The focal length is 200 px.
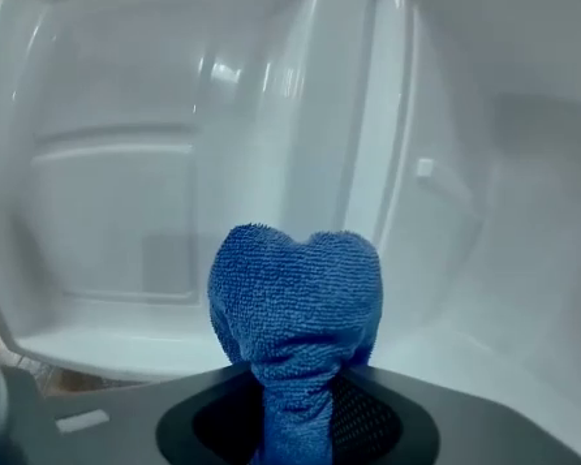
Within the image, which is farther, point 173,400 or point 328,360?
point 328,360

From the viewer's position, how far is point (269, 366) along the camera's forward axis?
74mm

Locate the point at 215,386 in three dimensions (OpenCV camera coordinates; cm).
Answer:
(-3.1, 5.9, 6.2)

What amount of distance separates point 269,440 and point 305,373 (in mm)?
45

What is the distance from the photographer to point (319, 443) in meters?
0.06

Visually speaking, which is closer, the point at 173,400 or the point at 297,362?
the point at 173,400

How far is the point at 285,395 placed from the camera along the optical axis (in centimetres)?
7.0

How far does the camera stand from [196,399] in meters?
0.05

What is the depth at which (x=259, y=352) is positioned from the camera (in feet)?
0.25

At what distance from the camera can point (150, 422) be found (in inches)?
1.41

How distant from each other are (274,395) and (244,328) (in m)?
0.03

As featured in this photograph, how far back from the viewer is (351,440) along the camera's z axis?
5.6cm

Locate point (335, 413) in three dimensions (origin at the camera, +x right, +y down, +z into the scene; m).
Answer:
(0.021, 0.087, 0.071)

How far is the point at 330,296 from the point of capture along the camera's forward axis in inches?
3.06

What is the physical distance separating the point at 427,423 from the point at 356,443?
40mm

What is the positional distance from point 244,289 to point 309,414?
0.217 feet

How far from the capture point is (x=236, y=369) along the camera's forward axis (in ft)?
0.25

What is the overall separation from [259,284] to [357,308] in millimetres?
45

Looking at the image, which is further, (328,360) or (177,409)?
(328,360)

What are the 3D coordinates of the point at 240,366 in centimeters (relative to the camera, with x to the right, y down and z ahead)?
(-2.4, 6.1, 7.8)
